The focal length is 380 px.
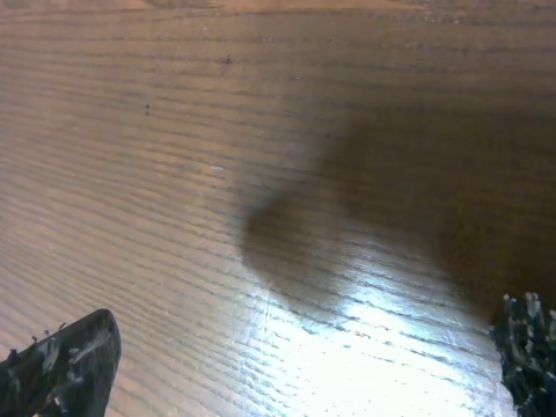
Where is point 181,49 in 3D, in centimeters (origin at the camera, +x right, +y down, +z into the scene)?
(-3.4, -5.6, 13.4)

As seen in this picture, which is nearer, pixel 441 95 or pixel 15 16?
pixel 441 95

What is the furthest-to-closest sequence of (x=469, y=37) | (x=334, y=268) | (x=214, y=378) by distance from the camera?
(x=214, y=378) > (x=334, y=268) > (x=469, y=37)

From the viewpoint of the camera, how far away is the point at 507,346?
88mm

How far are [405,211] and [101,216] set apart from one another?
0.12 m

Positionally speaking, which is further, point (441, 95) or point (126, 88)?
point (126, 88)

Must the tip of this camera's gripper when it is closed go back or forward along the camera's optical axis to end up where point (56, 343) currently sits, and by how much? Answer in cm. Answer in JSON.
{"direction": "back", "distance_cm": 1.8}

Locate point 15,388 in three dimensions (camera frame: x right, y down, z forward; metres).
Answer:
(-0.044, 0.030, 0.065)

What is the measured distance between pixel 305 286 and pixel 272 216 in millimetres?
25

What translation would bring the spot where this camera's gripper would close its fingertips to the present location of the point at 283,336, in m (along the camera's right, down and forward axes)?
(-0.003, 0.008, 0.031)

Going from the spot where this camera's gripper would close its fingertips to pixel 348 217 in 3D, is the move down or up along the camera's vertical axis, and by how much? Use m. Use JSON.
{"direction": "up", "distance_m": 0.032}

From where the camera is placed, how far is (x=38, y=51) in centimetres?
16.8

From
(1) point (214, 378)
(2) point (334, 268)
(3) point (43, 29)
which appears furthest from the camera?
(3) point (43, 29)

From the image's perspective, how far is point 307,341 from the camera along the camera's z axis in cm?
12.2

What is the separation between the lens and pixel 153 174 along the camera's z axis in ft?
0.48

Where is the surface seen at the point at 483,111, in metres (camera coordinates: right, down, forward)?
(0.053, -0.025, 0.093)

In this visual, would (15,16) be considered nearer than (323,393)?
No

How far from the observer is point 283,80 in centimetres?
11.7

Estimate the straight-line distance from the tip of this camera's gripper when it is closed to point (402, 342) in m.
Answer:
0.04

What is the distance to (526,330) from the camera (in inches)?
3.16

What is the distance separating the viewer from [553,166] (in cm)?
8.7

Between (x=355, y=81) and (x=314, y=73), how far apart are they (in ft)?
0.04

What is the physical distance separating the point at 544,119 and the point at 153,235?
13.2cm

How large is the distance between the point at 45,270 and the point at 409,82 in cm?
17.8

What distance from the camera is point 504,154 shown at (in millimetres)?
92

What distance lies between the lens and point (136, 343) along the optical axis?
0.16 metres
